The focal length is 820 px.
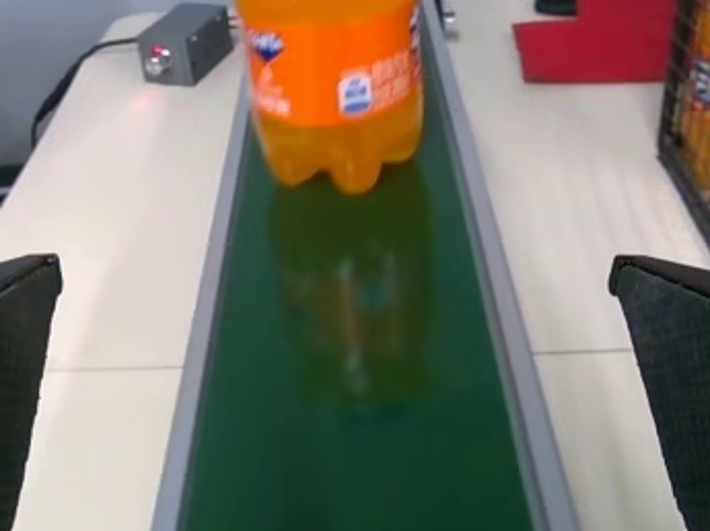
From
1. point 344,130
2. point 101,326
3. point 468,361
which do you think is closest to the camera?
point 468,361

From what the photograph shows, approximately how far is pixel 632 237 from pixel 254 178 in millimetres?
174

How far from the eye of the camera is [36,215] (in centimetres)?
45.2

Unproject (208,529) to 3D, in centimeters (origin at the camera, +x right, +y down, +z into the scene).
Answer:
(-3.4, 6.0, 18.7)

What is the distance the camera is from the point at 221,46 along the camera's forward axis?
54.4 cm

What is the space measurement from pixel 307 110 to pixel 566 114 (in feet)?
0.733

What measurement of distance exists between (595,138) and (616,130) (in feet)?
0.041

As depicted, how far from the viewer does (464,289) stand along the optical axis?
0.802ft

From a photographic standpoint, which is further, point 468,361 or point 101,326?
point 101,326

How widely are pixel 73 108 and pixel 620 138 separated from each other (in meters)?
0.352

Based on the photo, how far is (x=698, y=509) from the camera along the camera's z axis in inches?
3.54

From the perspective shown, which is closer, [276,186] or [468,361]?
[468,361]

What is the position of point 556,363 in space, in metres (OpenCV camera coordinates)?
(0.074, 0.036, 0.316)

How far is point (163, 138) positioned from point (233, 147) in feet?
0.527

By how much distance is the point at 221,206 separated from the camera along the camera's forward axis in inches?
11.91

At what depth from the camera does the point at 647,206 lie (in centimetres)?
38.9

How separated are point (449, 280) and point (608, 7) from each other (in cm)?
35.9

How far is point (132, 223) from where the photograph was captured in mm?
429

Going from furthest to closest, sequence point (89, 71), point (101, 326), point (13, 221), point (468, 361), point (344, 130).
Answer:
point (89, 71), point (13, 221), point (101, 326), point (344, 130), point (468, 361)

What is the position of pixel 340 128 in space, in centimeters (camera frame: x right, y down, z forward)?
(-0.5, -4.7, 28.0)

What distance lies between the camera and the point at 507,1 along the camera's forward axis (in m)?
0.580

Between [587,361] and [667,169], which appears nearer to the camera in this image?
[587,361]

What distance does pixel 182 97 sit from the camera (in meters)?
0.527
